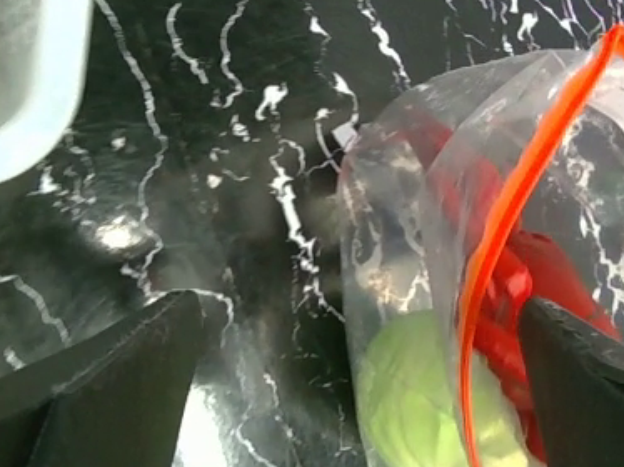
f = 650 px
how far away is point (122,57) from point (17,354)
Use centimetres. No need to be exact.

I'd say 14cm.

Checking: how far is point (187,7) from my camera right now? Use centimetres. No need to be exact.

It's roughly 33cm from the lens.

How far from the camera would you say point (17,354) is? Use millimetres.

Estimated at 300mm.

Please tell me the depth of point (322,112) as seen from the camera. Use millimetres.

The camera is 358mm from point (322,112).

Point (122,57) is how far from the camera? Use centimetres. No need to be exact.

Looks like 32cm.

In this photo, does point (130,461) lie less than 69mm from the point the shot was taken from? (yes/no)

No.

